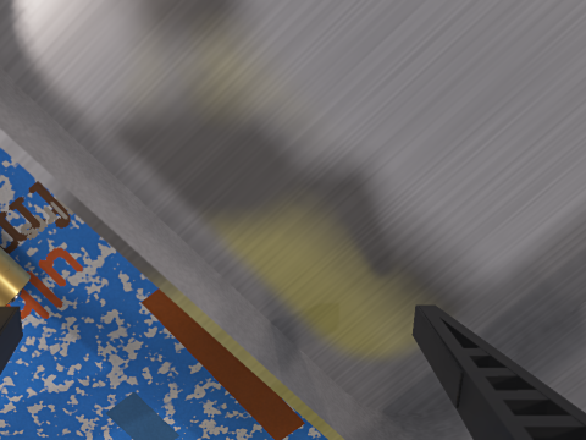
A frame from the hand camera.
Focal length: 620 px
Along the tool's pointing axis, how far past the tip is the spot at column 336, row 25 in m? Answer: 0.017 m
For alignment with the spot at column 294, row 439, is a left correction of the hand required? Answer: No
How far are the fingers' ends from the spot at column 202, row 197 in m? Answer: 0.033 m
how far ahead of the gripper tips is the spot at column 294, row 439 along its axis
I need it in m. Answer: 0.020 m
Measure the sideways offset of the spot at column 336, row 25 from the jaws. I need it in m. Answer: Right: 0.030 m
